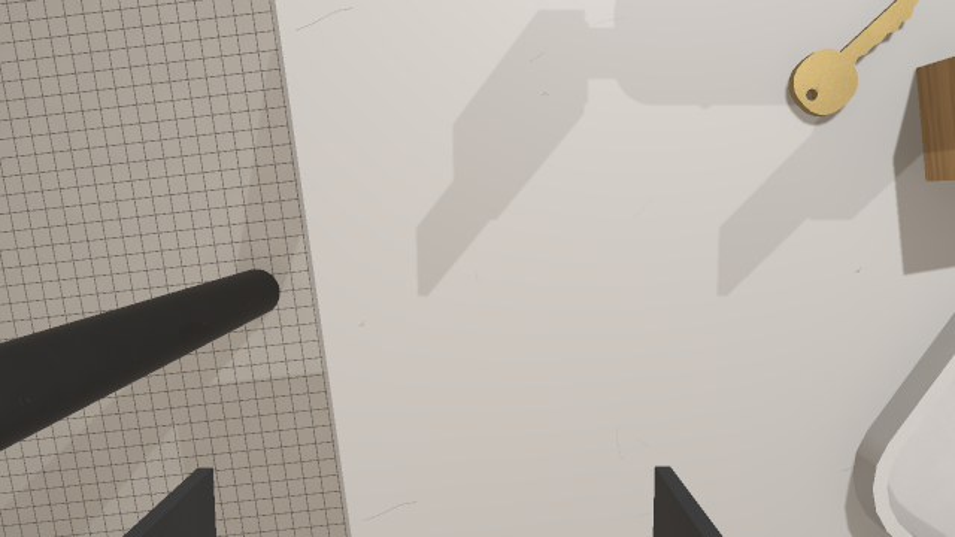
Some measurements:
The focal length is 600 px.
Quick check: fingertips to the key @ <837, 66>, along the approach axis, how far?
3.2in
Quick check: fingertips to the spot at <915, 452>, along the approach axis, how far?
3.3in
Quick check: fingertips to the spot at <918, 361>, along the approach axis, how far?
3.4in
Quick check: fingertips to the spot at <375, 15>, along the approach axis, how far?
3.4in
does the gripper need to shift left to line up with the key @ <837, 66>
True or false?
false
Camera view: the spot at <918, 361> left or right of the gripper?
right
